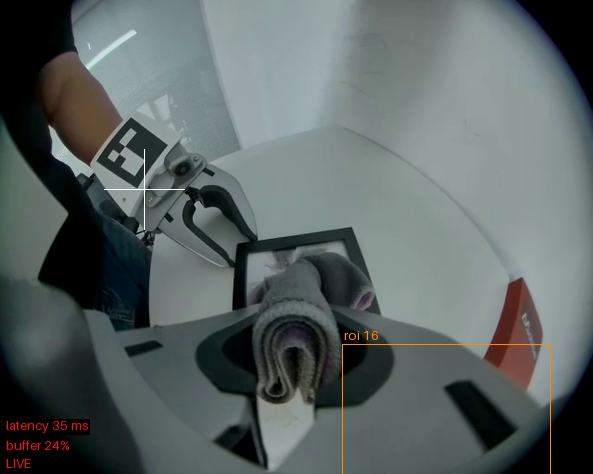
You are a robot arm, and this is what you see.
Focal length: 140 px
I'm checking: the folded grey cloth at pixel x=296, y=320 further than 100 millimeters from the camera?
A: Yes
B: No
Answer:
B: No
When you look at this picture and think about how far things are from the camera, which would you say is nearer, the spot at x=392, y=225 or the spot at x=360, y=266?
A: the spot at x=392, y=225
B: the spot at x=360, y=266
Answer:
B: the spot at x=360, y=266
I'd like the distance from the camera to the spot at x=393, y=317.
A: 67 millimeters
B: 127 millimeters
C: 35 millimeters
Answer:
B: 127 millimeters
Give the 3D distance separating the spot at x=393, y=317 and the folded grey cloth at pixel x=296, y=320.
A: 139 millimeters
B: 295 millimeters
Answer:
A: 139 millimeters
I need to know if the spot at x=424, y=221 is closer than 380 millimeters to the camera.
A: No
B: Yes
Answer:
B: Yes
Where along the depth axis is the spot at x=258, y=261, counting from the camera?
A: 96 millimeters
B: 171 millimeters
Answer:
B: 171 millimeters
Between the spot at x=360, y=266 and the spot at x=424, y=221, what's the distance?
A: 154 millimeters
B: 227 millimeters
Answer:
A: 154 millimeters
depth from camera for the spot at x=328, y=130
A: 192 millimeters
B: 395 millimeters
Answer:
B: 395 millimeters
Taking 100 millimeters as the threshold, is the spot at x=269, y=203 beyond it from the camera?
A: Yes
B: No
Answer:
A: Yes
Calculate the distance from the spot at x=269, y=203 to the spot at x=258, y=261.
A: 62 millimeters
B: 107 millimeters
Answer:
B: 107 millimeters
